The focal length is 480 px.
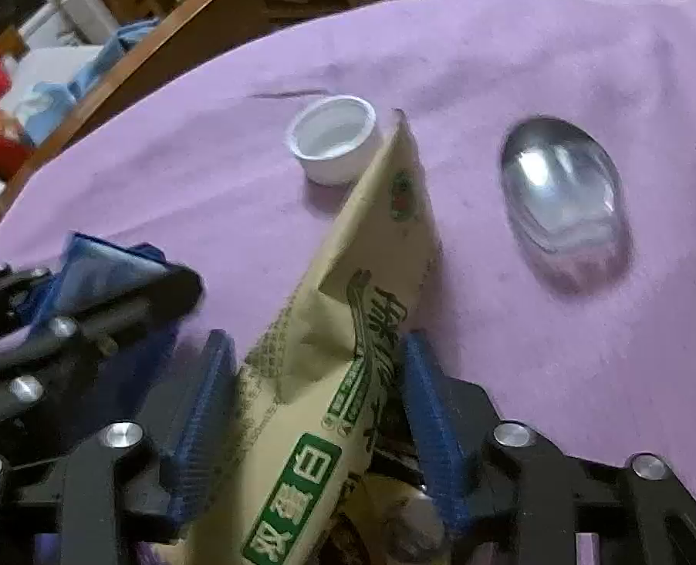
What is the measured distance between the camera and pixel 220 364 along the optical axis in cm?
10.5

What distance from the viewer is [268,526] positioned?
0.304ft

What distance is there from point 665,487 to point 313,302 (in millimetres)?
85

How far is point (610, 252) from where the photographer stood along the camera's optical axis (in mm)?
153

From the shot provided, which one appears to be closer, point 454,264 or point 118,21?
point 454,264

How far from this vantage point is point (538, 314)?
15.5 centimetres

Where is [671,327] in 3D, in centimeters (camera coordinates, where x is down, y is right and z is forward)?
(1.8, 10.9, 13.4)

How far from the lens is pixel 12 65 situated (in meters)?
1.919

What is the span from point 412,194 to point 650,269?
9.2cm

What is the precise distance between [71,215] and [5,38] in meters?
2.637

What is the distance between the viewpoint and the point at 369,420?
0.112 m

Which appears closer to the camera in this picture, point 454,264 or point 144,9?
point 454,264

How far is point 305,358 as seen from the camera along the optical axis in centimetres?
11.0

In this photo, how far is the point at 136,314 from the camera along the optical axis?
0.461ft

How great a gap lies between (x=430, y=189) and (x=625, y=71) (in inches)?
4.68

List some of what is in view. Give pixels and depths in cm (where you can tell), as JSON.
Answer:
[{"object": "tan wrapper", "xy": [346, 332], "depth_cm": 11.2}, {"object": "clear domed lid", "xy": [562, 202]}]

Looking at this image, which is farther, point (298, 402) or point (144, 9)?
point (144, 9)

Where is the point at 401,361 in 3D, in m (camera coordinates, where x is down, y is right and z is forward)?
(0.021, 0.014, 0.124)
